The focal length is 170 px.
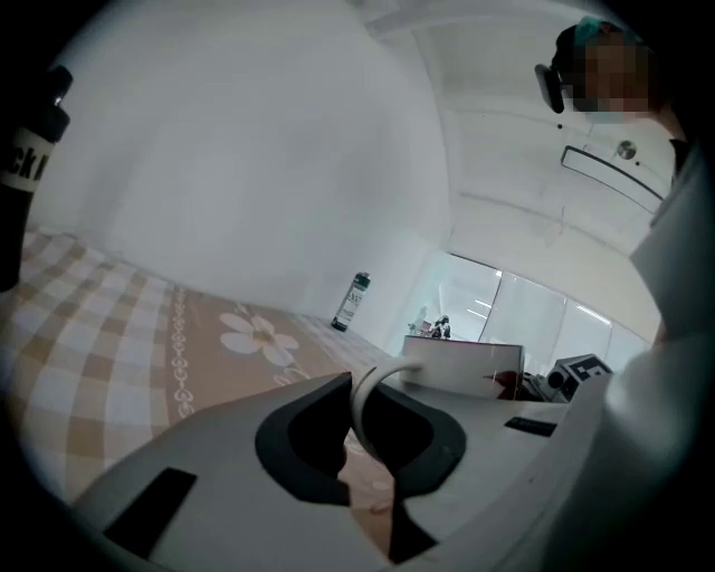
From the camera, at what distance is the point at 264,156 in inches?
12.76

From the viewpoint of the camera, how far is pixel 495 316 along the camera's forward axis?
7.503 feet

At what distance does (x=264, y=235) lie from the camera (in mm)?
411

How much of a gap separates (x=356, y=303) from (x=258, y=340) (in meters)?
0.438

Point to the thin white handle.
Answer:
[359,404]

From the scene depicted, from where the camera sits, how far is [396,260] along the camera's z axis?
111.5cm

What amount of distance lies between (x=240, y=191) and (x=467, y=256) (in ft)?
9.560

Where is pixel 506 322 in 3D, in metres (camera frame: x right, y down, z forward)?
(2.437, 0.607, 2.186)

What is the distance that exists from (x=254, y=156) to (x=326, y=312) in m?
0.613

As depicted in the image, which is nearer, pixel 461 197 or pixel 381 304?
pixel 381 304

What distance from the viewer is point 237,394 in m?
0.151

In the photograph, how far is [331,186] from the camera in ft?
1.686

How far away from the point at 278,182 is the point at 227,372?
442 millimetres

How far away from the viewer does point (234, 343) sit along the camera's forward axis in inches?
9.30

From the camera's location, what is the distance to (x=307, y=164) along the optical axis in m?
0.419

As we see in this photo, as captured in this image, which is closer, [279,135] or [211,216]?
[211,216]

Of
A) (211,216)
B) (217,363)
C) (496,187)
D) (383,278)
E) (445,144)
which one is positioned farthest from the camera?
(496,187)

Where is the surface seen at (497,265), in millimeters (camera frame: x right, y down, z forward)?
(2192, -312, 2177)
